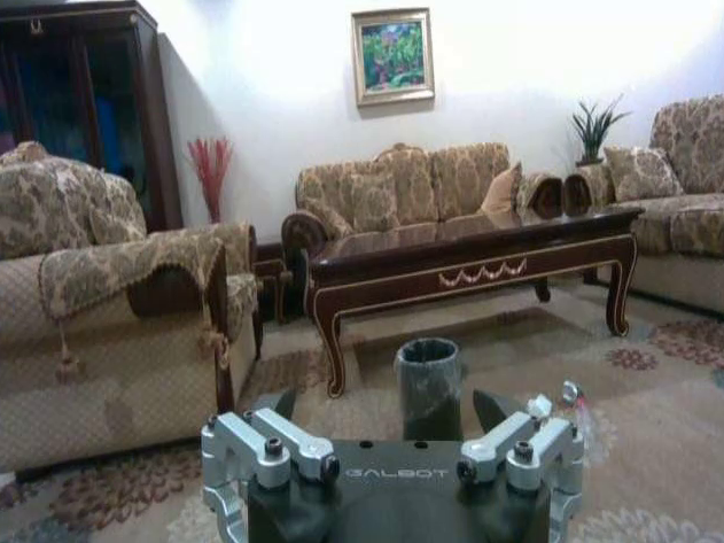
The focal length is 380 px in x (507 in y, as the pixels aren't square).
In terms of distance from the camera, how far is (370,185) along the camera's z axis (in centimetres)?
326.9

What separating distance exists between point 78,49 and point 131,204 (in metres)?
1.637

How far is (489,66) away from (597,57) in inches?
45.75

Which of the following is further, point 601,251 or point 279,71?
point 279,71

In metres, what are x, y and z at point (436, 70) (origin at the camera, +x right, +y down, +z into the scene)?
(0.742, -1.500, 3.659)

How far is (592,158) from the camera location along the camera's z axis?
3617 millimetres

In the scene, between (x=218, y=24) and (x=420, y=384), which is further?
(x=218, y=24)

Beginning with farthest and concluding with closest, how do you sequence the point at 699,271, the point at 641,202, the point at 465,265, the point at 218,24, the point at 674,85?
1. the point at 674,85
2. the point at 218,24
3. the point at 641,202
4. the point at 699,271
5. the point at 465,265

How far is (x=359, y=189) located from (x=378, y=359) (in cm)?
147.6

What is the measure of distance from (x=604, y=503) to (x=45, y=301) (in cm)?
184.3

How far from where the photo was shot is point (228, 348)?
1.603 meters

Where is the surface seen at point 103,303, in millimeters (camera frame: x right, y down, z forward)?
(-928, 86, 1326)

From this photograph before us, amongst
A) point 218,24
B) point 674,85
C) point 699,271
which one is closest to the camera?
point 699,271

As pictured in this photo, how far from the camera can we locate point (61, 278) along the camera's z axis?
4.259 ft

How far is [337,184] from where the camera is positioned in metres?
3.357

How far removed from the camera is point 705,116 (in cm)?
240.2

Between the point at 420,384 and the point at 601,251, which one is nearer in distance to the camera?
the point at 420,384

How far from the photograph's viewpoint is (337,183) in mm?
3357

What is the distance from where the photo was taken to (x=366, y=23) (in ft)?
11.595

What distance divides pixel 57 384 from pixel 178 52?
2.730m

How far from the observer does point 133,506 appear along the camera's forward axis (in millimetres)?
1270

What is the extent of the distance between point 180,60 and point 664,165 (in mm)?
3984

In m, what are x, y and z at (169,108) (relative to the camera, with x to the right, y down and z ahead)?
(-1.793, -1.138, 3.437)
